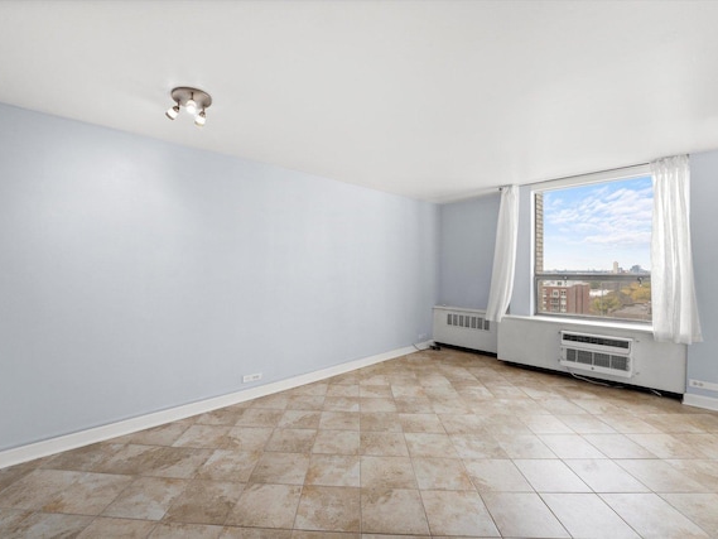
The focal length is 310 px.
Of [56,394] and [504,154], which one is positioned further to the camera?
[504,154]

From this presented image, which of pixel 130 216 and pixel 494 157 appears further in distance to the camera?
pixel 494 157

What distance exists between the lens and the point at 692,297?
3.18 m

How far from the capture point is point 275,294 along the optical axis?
346cm

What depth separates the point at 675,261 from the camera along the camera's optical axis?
10.8 ft

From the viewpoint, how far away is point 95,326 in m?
2.34

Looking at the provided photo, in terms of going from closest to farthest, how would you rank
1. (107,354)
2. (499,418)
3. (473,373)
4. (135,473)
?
(135,473), (107,354), (499,418), (473,373)

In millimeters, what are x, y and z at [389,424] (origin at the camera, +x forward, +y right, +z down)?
(2769, 262, 1401)

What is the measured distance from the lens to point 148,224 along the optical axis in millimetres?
2601

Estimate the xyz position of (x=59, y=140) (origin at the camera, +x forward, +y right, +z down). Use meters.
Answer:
(2.22, -2.30, -0.99)

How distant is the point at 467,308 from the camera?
5264mm

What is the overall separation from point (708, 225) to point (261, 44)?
434 cm

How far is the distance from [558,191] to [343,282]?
10.8 ft

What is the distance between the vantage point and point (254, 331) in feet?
10.8

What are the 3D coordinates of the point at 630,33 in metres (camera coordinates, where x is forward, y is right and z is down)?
(1.57, 1.33, -1.16)

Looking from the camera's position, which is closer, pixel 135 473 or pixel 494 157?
pixel 135 473

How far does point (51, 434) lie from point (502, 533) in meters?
3.11

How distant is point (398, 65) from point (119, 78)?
1722mm

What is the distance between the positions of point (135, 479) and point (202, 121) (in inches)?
96.9

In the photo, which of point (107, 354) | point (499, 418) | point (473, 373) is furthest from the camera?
point (473, 373)

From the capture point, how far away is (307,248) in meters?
3.76

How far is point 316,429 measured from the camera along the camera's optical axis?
264 centimetres

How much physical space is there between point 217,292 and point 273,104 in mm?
1852
